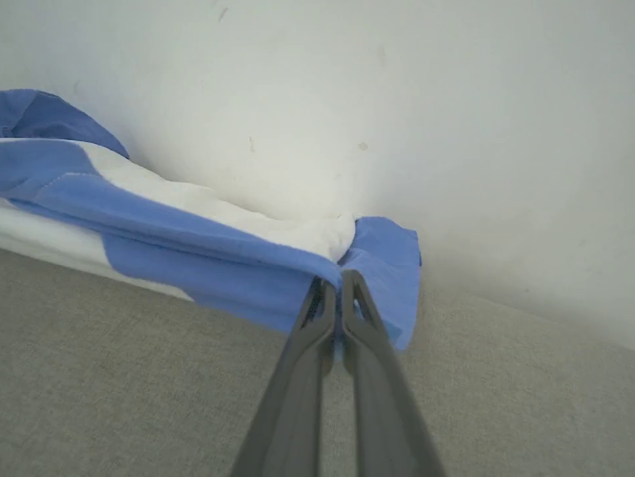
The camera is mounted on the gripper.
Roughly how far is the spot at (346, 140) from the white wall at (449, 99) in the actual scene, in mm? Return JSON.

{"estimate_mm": 105}

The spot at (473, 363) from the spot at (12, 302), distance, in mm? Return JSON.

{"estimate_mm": 314}

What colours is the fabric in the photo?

Blue and white

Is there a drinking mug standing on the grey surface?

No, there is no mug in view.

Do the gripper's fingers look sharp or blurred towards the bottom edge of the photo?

They look blurred towards the bottom edge.

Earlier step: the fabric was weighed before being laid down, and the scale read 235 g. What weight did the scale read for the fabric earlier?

235 g

